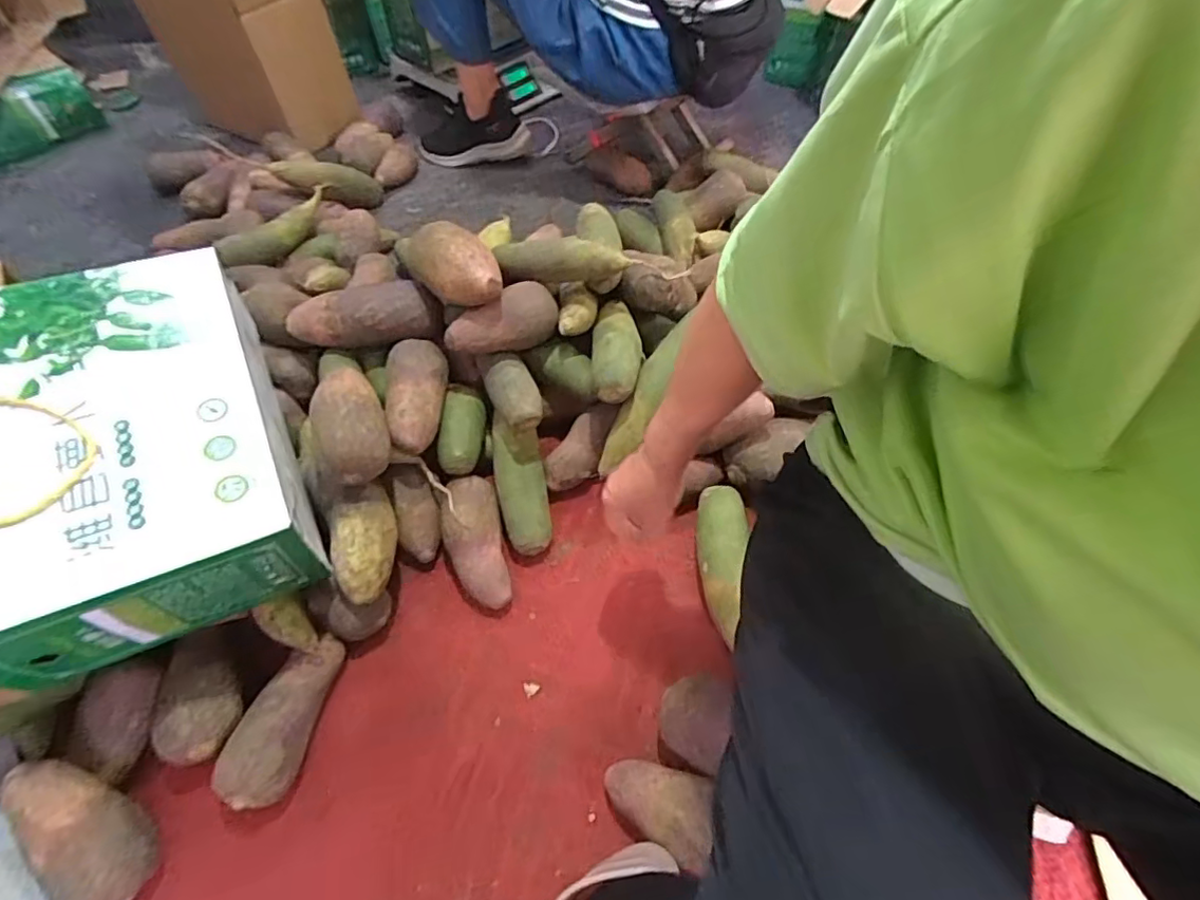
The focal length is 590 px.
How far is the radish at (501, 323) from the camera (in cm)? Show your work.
Edges: (447, 349), (552, 296)
Real size ≈ 14.2 cm
Apparent size = sqrt((552 - 447)^2 + (349 - 296)^2) = 118 px
Distance from the camera = focal length * real size / apparent size = 590 * 14.2 / 118 = 71.0 cm
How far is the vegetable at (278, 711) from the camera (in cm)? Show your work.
Edges: (337, 640), (231, 809)
Real size ≈ 20.2 cm
Apparent size = sqrt((337 - 231)^2 + (809 - 640)^2) = 199 px
Distance from the camera = focal length * real size / apparent size = 590 * 20.2 / 199 = 59.9 cm
